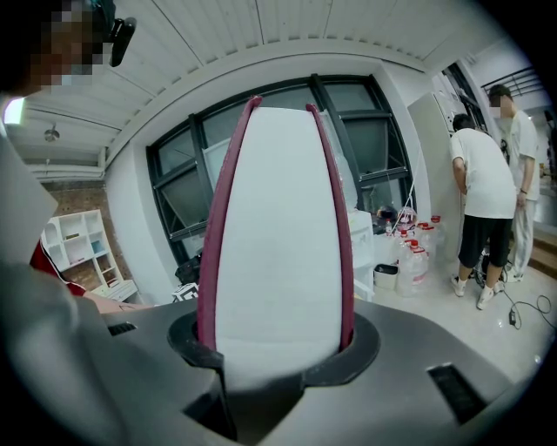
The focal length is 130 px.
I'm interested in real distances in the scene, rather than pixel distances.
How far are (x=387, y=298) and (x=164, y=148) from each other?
3.327 metres

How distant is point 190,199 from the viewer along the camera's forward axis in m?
1.618

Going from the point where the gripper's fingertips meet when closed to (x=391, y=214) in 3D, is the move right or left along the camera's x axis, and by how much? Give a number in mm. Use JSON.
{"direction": "right", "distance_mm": 1571}

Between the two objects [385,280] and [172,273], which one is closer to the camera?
[385,280]

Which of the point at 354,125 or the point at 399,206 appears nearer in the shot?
the point at 354,125

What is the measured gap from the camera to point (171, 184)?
1500 millimetres

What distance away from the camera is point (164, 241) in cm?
149.9

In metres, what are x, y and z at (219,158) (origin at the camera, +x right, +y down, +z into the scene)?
(-0.693, -0.784, 1.411)

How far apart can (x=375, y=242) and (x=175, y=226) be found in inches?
105.35

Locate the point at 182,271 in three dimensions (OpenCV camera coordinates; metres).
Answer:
(-1.218, 0.600, 1.420)

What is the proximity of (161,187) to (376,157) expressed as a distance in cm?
300.8

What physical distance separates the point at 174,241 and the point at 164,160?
1.240m

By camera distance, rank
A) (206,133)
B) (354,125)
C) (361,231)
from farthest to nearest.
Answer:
(206,133) > (354,125) > (361,231)

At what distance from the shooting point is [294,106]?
1301 mm

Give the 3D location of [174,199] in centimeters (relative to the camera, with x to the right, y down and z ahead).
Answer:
(-148.1, -36.5, 159.6)

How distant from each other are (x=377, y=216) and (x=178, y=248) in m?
2.992

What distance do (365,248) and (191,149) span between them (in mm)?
2273

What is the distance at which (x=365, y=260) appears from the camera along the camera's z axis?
913 mm

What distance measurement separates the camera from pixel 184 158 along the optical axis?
4.928ft

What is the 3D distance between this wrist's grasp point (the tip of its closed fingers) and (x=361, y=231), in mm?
999

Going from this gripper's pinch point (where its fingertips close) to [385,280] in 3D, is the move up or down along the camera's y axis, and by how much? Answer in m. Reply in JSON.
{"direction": "down", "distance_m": 0.469}

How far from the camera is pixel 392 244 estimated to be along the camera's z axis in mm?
1113

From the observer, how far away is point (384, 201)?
1.658 metres

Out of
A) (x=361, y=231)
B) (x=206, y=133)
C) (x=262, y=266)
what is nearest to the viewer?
(x=262, y=266)

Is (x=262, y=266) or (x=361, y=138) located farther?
(x=361, y=138)

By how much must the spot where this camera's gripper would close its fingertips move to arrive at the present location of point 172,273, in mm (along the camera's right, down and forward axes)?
(-1443, 632, 1372)

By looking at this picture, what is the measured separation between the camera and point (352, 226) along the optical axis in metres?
0.881
